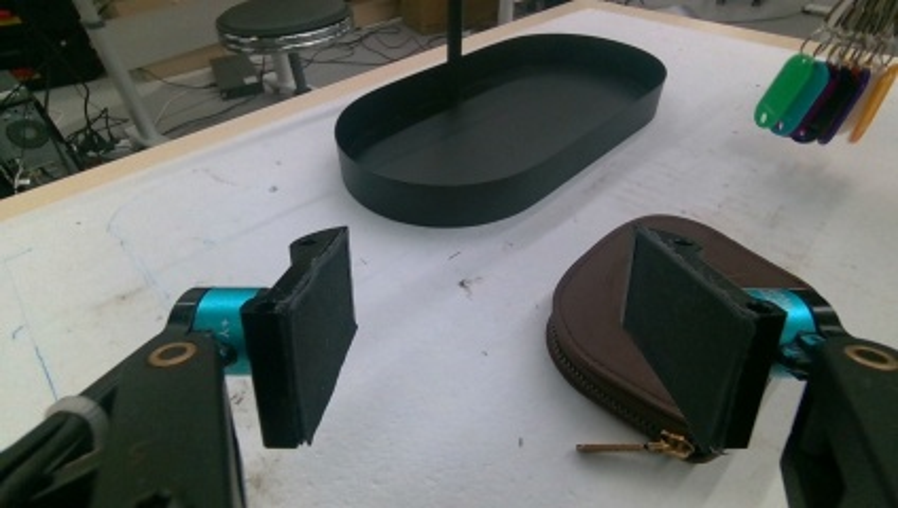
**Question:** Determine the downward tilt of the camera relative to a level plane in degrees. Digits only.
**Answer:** 42

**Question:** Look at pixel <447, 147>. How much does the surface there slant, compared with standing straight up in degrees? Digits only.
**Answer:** 89

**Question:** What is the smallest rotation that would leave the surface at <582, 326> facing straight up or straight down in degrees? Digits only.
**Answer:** 3

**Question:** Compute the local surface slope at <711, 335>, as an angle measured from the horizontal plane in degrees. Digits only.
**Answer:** 85

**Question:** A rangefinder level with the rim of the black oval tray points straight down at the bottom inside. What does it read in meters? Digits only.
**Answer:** 0.029

